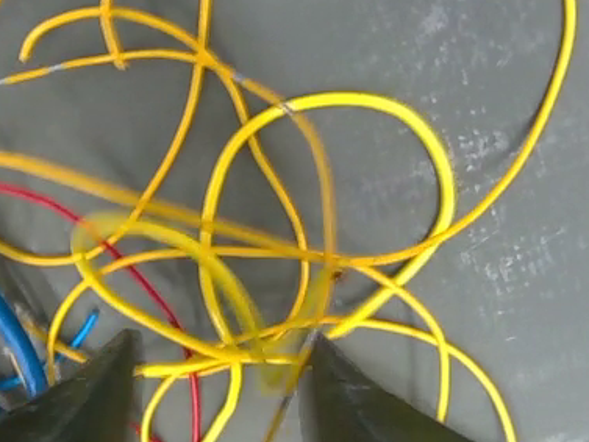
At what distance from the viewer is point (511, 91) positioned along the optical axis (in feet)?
0.498

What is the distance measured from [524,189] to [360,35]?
0.056 m

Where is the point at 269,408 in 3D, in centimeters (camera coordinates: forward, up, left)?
(17.5, -5.4, 0.7)

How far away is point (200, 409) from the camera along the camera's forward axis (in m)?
0.174

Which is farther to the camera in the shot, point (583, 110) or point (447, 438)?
point (583, 110)

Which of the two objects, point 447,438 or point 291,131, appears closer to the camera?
point 447,438

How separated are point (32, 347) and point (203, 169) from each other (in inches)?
2.67

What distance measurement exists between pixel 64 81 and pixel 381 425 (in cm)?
11.1

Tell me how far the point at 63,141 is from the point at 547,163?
0.120 metres

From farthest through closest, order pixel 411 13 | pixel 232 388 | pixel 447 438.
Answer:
pixel 232 388 → pixel 411 13 → pixel 447 438

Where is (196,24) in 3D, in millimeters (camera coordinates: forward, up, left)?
(145, 46, 23)

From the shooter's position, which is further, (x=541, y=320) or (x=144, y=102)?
(x=541, y=320)

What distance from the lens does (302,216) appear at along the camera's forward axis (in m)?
0.159

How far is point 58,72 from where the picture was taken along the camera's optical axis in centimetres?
14.6

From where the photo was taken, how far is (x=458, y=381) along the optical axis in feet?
0.572

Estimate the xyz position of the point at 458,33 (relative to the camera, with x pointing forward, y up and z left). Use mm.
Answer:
(148, 43, -37)

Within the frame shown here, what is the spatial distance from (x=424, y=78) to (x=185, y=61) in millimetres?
57

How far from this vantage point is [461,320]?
169 millimetres

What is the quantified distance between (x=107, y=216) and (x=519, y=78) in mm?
106

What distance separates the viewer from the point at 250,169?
15.5cm

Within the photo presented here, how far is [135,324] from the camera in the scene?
16.5cm

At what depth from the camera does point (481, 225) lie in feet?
0.529

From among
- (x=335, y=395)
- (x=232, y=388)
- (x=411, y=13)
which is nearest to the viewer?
(x=335, y=395)
